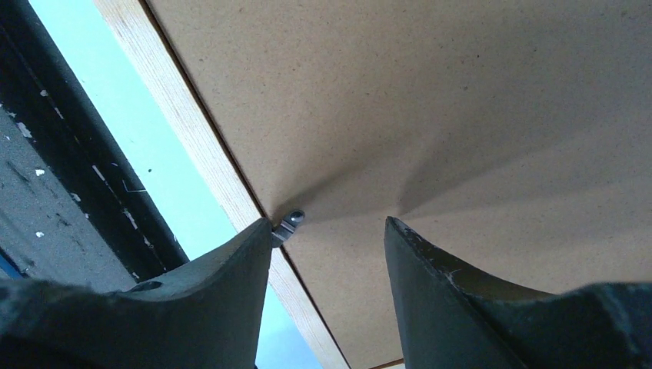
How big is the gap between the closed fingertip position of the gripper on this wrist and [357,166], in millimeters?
29

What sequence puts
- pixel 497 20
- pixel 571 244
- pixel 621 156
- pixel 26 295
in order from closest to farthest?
pixel 26 295 → pixel 497 20 → pixel 621 156 → pixel 571 244

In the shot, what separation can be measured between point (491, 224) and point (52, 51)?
0.709ft

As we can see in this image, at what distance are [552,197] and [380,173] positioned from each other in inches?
3.38

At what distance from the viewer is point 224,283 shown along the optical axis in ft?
0.27

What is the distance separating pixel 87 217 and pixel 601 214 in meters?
0.26

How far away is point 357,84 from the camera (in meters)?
0.13

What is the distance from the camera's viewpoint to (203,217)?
17.4cm

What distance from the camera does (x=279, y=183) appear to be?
147mm

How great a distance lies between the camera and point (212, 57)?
0.12m

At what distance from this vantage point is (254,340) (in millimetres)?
116

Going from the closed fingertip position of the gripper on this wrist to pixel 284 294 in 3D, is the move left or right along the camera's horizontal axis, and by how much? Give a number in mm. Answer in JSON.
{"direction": "left", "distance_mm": 22}

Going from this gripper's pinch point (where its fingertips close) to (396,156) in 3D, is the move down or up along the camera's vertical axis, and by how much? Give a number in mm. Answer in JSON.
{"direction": "up", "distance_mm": 30}

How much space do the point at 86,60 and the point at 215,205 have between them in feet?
0.27

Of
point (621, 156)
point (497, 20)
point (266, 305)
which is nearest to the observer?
point (497, 20)

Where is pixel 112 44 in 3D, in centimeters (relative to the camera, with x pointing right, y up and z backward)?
(-9.0, 5.8, -13.6)

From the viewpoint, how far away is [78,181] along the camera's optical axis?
166mm

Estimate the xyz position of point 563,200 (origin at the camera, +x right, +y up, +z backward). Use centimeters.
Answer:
(11.4, -0.7, -15.9)

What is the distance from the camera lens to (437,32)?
0.12 metres

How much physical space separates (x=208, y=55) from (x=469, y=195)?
127 mm

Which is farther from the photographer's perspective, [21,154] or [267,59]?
[21,154]

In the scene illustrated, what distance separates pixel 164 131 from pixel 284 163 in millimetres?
60

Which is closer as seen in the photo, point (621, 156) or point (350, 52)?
point (350, 52)

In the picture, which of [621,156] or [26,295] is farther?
[621,156]

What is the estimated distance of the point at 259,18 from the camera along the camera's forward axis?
0.389 feet

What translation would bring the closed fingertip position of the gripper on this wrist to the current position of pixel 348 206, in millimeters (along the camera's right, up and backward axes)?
(10, 8, -5)

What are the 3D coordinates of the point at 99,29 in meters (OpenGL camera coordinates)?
(-0.093, 0.064, -0.133)
